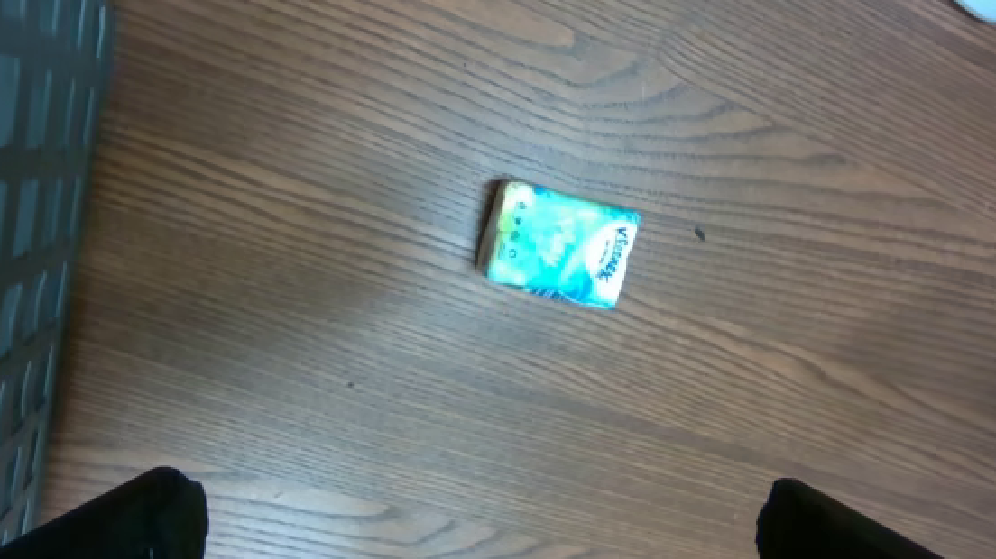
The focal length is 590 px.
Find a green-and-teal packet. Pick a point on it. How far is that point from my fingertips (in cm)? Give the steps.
Where the fingertips would meet: at (471, 504), depth ≈ 9.5 cm
Green-and-teal packet: at (556, 235), depth ≈ 29.8 cm
Forward = object depth - fingertip depth = 29.8 - 9.5 = 20.3 cm
Right of the fingertips ≈ 4.1 cm
Down from the fingertips ≈ -6.5 cm
Straight-line distance = √(forward² + right² + down²) = √(20.3² + 4.1² + (-6.5)²) = 21.7 cm
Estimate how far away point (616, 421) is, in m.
0.36
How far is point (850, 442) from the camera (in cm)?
39.5
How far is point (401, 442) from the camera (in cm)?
33.5
